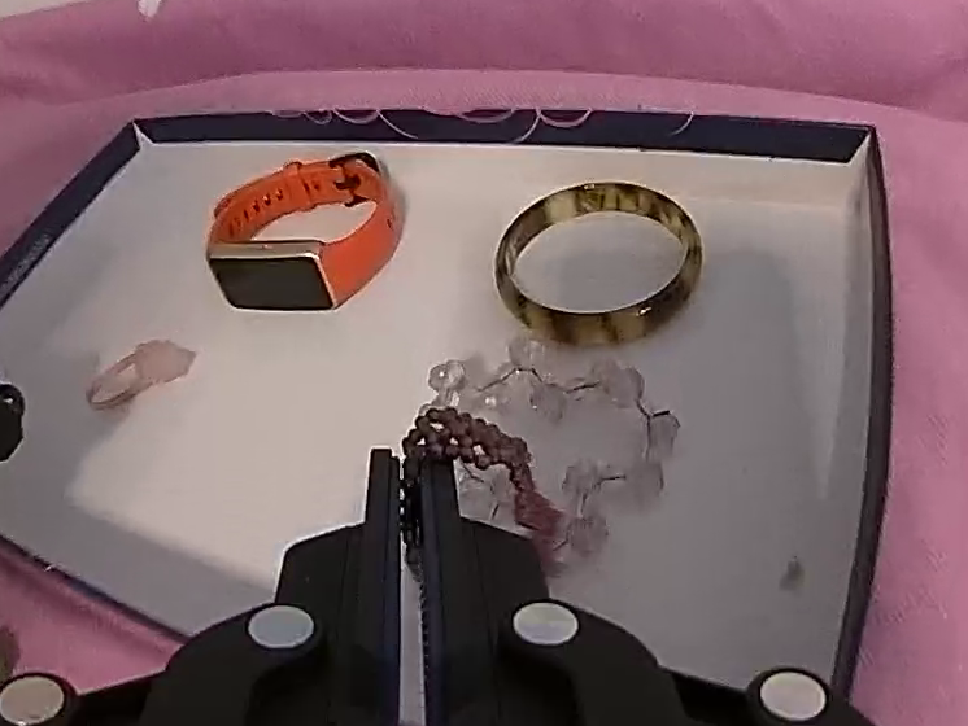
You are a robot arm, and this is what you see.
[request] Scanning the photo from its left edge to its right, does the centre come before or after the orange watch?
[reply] After.
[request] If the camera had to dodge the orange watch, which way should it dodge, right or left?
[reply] Right.
